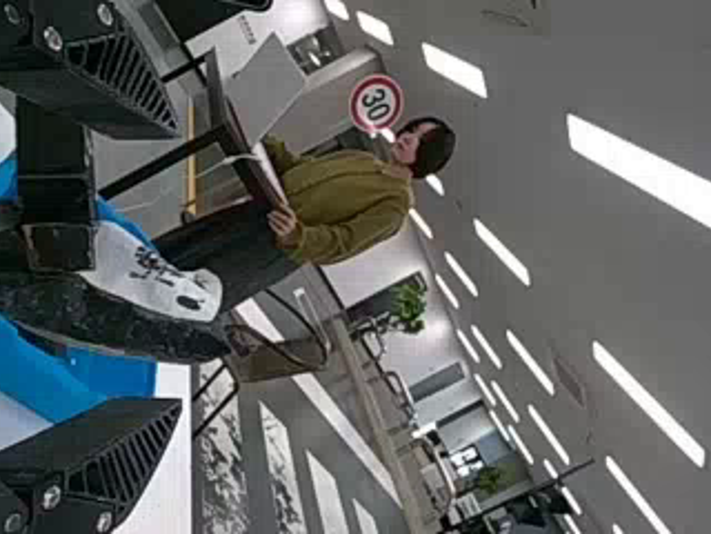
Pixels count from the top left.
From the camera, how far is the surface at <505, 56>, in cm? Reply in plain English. Seen from the camera, the surface at <505, 56> lies at a depth of 401 cm.
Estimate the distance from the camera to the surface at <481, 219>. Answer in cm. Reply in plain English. Looking through the camera, the surface at <481, 219> is about 652 cm away.
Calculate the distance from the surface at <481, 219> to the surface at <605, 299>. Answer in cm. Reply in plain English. The surface at <481, 219> and the surface at <605, 299> sit about 253 cm from each other.
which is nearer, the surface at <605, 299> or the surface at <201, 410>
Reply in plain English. Of the surface at <605, 299> and the surface at <201, 410>, the shallower in depth is the surface at <201, 410>.
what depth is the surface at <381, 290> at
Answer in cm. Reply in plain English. The image puts the surface at <381, 290> at a depth of 845 cm.
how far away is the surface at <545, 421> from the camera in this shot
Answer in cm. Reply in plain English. In camera coordinates, the surface at <545, 421> has a depth of 786 cm.
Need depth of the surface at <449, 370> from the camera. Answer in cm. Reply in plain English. The surface at <449, 370> has a depth from the camera of 877 cm.
